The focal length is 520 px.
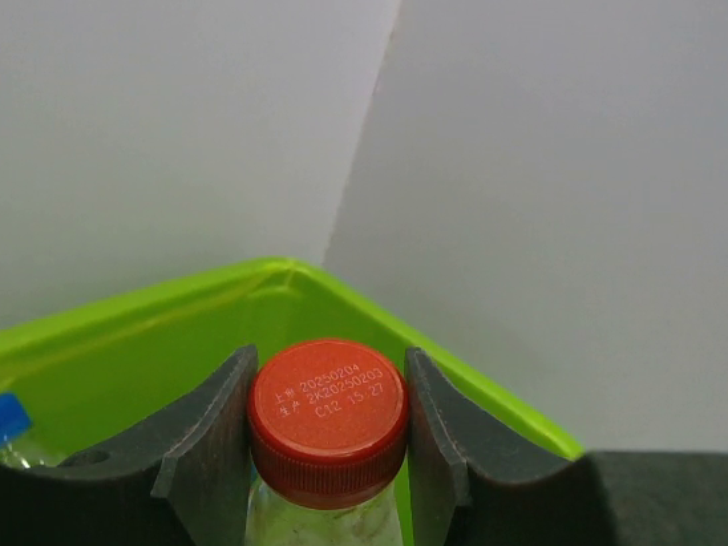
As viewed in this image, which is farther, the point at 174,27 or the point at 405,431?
the point at 174,27

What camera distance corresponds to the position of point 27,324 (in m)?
0.276

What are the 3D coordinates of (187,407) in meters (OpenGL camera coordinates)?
(-0.033, -0.025, -0.097)

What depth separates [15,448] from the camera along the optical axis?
24.1 centimetres

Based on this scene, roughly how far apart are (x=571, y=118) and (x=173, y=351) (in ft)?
1.122

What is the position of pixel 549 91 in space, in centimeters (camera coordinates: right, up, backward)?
(14.3, 14.0, -40.7)

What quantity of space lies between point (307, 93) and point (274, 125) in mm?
40

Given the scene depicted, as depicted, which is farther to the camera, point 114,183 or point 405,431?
point 114,183

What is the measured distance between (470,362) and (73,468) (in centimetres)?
45.2

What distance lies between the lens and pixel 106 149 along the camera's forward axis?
1.013 ft

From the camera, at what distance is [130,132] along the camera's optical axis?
1.035ft

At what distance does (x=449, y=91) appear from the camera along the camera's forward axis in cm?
44.9

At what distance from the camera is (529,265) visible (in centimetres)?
44.2

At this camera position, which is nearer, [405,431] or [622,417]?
[405,431]

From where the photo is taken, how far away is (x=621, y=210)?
397 millimetres

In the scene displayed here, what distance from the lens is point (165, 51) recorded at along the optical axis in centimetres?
30.7

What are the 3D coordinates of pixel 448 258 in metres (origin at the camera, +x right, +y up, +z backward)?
(0.078, 0.013, -0.483)

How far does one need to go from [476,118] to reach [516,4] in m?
0.088

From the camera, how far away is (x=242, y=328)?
1.347ft

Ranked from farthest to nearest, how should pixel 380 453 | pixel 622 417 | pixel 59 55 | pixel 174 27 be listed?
pixel 622 417 → pixel 174 27 → pixel 59 55 → pixel 380 453

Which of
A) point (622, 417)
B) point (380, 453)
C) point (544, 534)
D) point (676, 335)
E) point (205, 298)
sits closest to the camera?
point (544, 534)

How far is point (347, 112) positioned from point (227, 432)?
41.0 cm

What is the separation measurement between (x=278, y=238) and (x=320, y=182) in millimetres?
66
